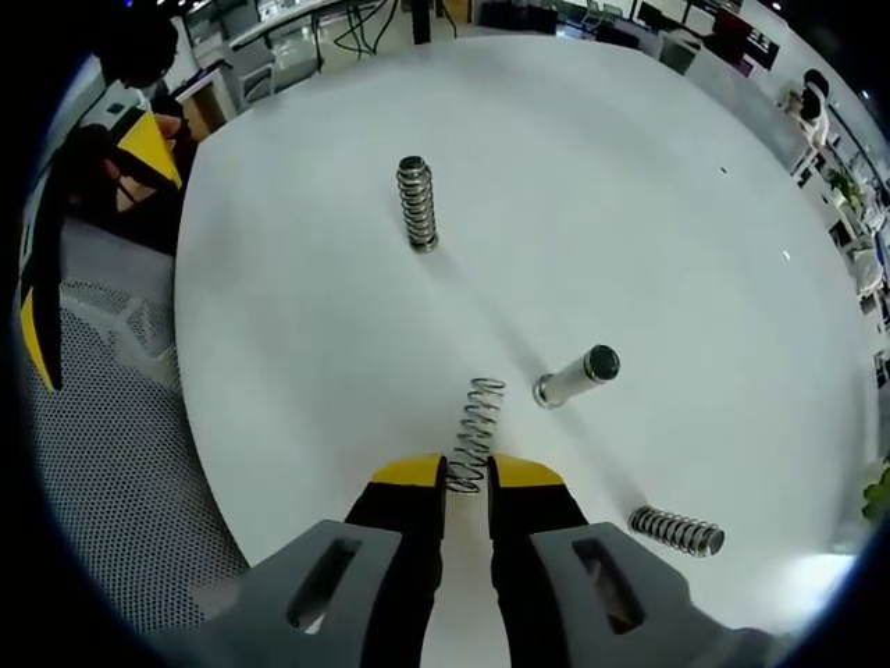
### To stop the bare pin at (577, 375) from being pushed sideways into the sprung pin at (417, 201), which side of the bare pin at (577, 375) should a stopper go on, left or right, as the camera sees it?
left

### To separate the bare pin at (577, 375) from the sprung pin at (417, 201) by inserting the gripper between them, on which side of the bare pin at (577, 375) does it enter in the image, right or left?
left

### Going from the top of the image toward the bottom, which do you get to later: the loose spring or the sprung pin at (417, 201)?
the loose spring

